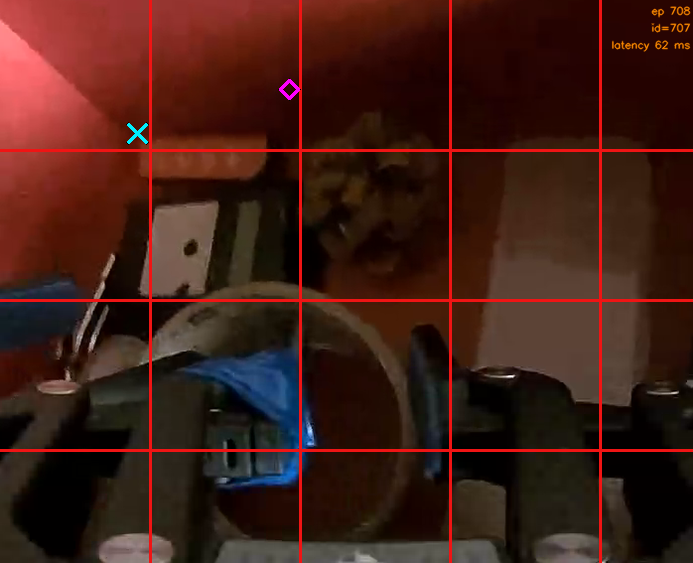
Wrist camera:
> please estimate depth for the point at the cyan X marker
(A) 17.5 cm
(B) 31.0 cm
(B) 31.0 cm
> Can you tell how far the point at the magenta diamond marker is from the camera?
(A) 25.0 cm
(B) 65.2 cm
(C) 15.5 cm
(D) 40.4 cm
(A) 25.0 cm
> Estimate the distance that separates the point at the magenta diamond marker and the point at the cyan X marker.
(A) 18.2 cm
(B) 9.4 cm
(B) 9.4 cm
